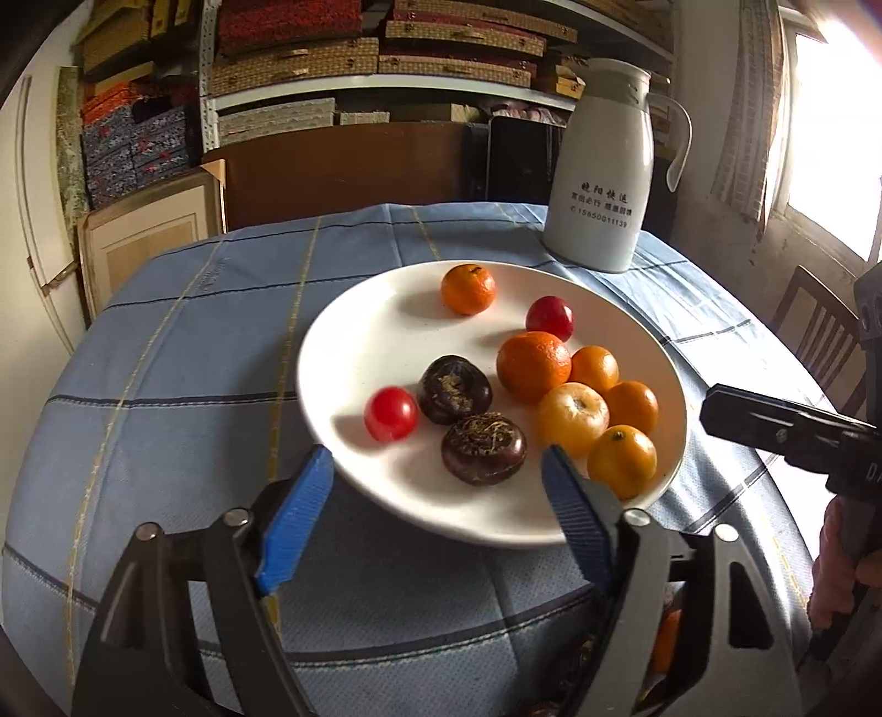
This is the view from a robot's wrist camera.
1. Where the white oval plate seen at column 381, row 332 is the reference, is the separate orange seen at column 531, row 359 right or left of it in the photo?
right
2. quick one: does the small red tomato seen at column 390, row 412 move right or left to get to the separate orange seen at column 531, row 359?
right
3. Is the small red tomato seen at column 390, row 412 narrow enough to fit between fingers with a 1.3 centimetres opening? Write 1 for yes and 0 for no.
0
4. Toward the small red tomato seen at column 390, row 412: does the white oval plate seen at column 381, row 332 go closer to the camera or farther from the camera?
closer
